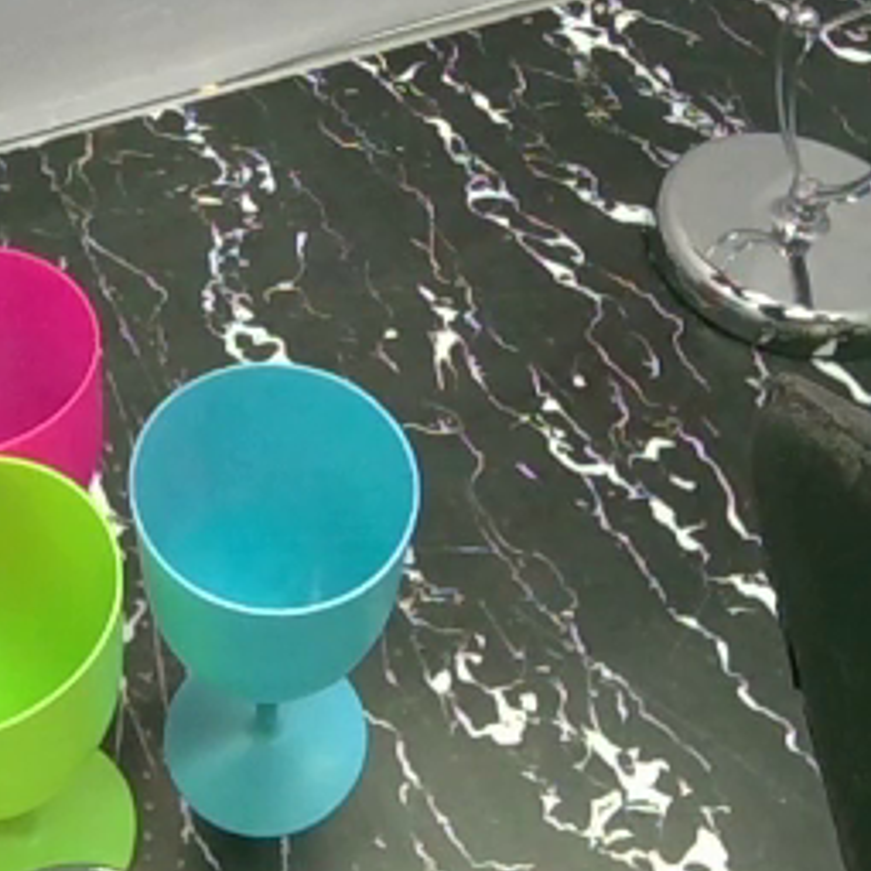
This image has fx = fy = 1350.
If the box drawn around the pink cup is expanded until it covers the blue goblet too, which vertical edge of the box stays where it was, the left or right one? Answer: Left
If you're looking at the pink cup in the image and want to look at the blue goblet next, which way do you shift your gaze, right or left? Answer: Right
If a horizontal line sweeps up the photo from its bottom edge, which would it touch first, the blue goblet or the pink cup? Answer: The blue goblet
